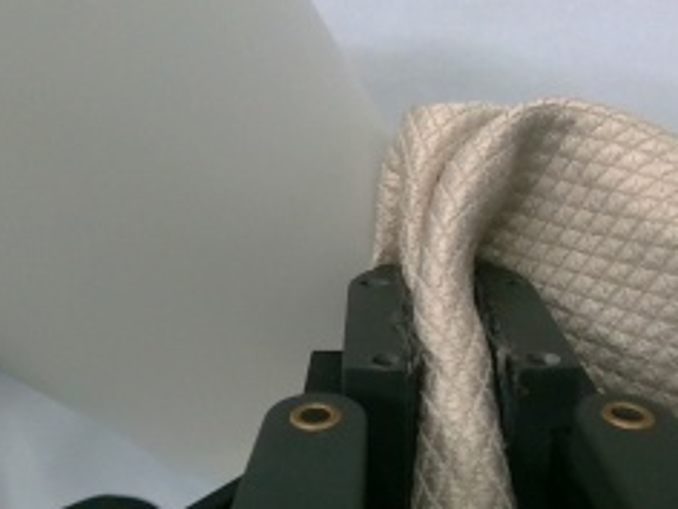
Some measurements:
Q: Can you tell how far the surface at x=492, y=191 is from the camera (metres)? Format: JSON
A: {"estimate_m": 0.093}
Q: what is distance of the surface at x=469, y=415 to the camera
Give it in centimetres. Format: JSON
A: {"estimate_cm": 7.5}
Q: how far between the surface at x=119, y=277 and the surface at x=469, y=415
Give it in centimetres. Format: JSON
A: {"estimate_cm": 9.9}
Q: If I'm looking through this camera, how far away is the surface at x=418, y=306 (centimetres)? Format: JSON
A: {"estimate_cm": 8.8}
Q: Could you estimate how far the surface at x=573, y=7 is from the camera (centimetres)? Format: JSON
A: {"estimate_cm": 19.5}
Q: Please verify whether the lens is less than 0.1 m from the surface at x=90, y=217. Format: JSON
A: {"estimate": false}
